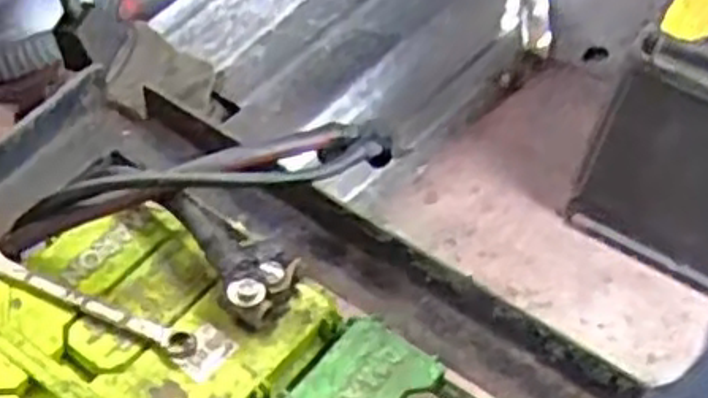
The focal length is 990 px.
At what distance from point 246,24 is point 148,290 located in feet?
1.329

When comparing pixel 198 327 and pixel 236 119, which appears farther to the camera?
pixel 236 119

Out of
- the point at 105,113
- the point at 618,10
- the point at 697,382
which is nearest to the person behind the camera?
the point at 697,382

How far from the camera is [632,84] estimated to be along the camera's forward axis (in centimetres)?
73.6

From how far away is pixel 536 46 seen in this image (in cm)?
102.7

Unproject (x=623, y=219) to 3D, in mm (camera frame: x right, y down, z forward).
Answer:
(216, 19, 856)

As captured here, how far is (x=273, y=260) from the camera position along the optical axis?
0.559m

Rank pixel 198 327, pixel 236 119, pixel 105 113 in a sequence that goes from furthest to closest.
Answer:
pixel 236 119, pixel 105 113, pixel 198 327

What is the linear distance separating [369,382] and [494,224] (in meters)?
0.342

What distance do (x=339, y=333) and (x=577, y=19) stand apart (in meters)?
0.539

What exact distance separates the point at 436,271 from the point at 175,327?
0.500ft

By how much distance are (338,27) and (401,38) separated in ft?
0.192

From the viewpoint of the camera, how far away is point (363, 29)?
0.929 m

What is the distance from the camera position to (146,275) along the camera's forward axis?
567mm

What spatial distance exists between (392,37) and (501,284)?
0.837 feet

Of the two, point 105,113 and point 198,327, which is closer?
point 198,327

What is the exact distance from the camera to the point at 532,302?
823mm

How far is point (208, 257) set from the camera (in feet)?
1.850

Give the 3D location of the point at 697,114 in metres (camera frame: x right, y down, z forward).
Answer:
(0.231, -0.055, 0.731)

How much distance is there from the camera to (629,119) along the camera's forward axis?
76.5 cm

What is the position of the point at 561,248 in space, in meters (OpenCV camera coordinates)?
(0.167, 0.042, 0.848)

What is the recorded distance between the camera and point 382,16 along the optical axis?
941 millimetres

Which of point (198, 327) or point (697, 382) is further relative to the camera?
point (198, 327)
